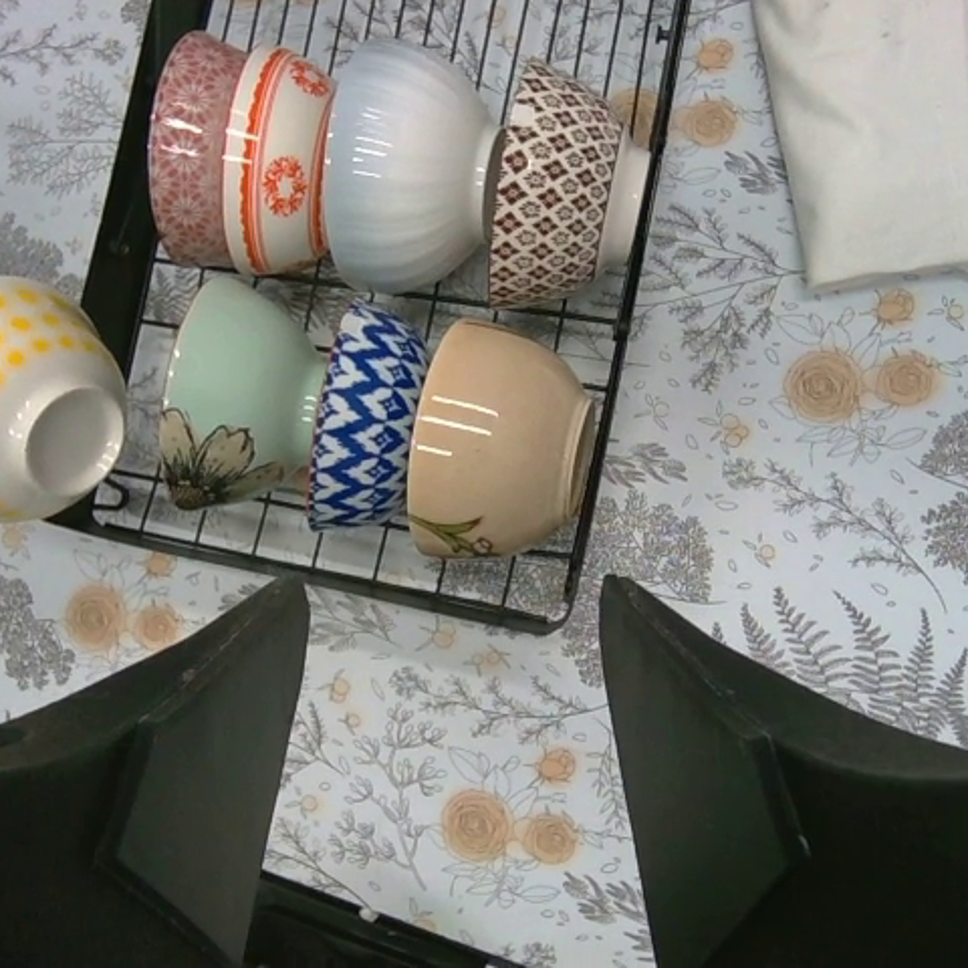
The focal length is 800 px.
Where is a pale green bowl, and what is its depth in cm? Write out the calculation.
Position in the image: (226, 372)
Edges: (222, 504), (260, 293)
Span in pixels = √((260 - 222)² + (504 - 293)²) = 214 px
Real span ≈ 10.3 cm
Distance from the camera = focal length · real span / span in pixels = 800 · 10.3 / 214 = 38.5 cm
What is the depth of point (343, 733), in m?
0.451
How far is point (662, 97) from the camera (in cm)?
37.8
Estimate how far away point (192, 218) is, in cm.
38.2
